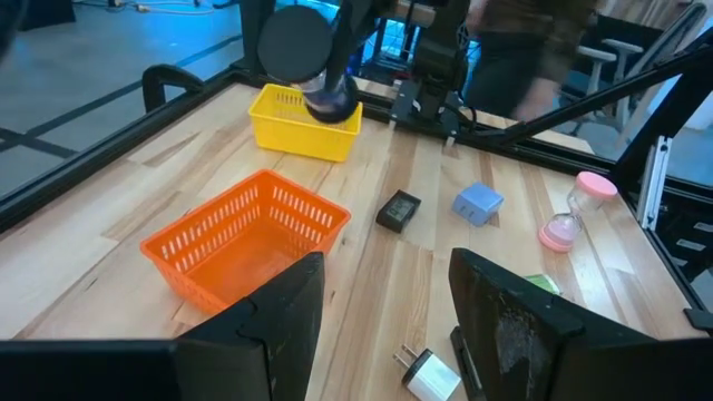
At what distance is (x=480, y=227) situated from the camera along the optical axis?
47.2 cm

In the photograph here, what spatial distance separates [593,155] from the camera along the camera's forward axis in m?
0.67

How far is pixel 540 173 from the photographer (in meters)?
0.62

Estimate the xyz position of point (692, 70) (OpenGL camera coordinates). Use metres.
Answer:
(0.476, 0.191, -0.511)

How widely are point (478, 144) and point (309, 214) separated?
0.40m

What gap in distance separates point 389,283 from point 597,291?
10.07 inches

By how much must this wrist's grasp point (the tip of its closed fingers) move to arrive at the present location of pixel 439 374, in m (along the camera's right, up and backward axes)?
(0.051, -0.111, -0.164)

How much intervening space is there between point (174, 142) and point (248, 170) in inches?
4.65

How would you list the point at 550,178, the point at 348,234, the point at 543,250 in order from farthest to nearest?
the point at 550,178, the point at 543,250, the point at 348,234

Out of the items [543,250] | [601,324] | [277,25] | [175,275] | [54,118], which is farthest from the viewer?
[54,118]

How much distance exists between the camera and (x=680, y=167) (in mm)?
2726

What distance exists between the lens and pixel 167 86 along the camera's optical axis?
59.3 centimetres

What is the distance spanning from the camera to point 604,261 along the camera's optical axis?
18.37 inches

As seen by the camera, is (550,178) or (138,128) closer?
(138,128)

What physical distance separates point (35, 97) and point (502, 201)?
2564 millimetres

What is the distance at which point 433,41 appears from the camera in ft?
1.82

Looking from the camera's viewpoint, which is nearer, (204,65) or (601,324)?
(601,324)

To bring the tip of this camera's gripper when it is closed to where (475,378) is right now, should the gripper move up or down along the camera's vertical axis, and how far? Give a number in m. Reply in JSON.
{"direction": "down", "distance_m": 0.124}

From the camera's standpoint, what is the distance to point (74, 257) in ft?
1.06

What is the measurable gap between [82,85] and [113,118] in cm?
46.5

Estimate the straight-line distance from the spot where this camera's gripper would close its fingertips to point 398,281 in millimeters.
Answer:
275

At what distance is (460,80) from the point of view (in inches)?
23.30

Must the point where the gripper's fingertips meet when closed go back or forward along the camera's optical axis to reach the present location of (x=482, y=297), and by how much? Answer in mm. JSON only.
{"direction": "back", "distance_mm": 25}

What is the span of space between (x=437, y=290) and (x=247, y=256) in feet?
0.65

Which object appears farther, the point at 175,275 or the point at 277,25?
the point at 175,275

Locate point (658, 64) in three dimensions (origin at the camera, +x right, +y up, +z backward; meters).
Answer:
(0.436, 0.204, -0.518)

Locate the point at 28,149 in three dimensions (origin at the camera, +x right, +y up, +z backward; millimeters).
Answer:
(-1528, 251, -1651)
